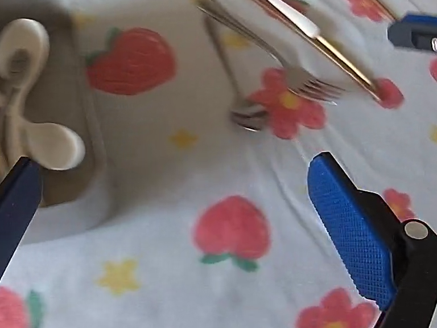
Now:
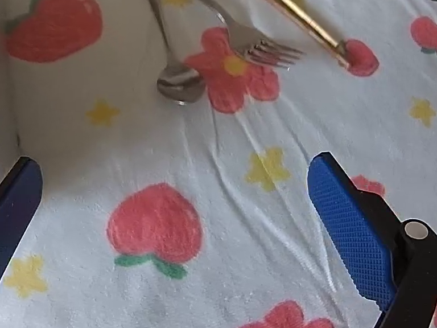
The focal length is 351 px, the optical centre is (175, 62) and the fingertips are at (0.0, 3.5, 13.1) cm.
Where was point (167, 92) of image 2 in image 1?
[242, 123]
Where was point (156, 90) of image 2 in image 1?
[229, 120]
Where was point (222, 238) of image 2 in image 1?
[286, 237]
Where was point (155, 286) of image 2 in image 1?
[233, 278]
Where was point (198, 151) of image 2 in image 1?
[264, 168]
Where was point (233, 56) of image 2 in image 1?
[287, 92]
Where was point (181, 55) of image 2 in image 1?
[245, 91]
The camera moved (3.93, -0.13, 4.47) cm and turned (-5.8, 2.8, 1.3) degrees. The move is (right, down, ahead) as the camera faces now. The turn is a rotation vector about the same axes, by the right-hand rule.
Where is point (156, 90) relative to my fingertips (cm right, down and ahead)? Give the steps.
Match in image 1: (229, 120)
Lens distortion: small
With the camera's turn undone = (229, 120) rotated by (5.8, -2.8, -1.3) degrees = (212, 83)
Parallax in x = 212 - 156 = 56 px
Pixels from centre = 212 - 175 = 37 px
Depth = (focal length · move right - pixels from centre · move ahead) / parallax = (351 · 3.93 - 37 · 4.47) / 56 = (1379.43 - 165.39) / 56 = 1214.04 / 56 = 21.7 cm
Right of the camera = (x - centre x) · depth / focal length = (156 - 175) · 21.7 / 351 = -1.2 cm
Down from the camera = (y - centre y) · depth / focal length = (90 - 62) · 21.7 / 351 = 1.7 cm
Offset = (right, down, depth) - fingertips = (-1.2, 1.7, 21.7) - (0.0, 3.5, 13.1) = (-1.2, -1.8, 8.6) cm
If I closed now, would that point be between the fingertips? no
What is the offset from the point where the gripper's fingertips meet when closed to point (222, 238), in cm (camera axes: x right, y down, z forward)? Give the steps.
Match in image 1: (286, 237)
Lens distortion: too large to triangulate
Depth ≈ 16.7 cm
Right of the camera ≈ 2.4 cm
Down from the camera ≈ 9.2 cm
Offset = (right, down, depth) - fingertips = (2.4, 9.2, 16.7) - (0.0, 3.5, 13.1) = (2.4, 5.7, 3.6) cm
If I closed now, would that point be between the fingertips? no
